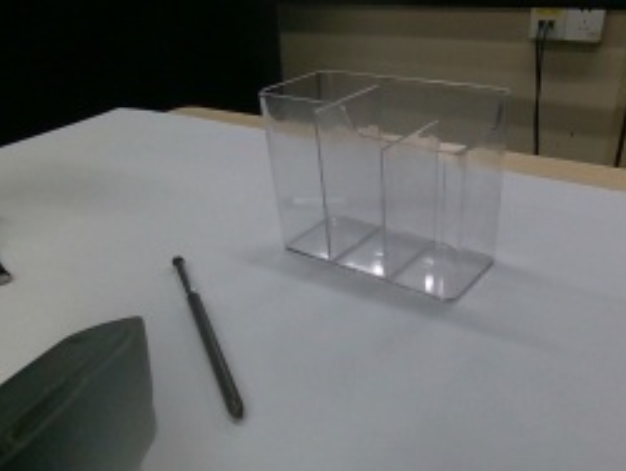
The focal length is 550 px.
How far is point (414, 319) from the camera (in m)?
0.287
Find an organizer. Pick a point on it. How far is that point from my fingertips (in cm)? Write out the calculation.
Where the fingertips would meet: at (407, 331), depth ≈ 11.2 cm
Organizer: at (386, 144), depth ≈ 26.7 cm
Ahead = object depth - fingertip depth = 26.7 - 11.2 = 15.5 cm
Right of the fingertips ≈ 0.2 cm
Down from the fingertips ≈ -8.3 cm
Total distance = √(ahead² + right² + down²) = √(15.5² + 0.2² + (-8.3)²) = 17.6 cm
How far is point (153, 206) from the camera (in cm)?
42.5
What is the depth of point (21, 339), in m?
0.290
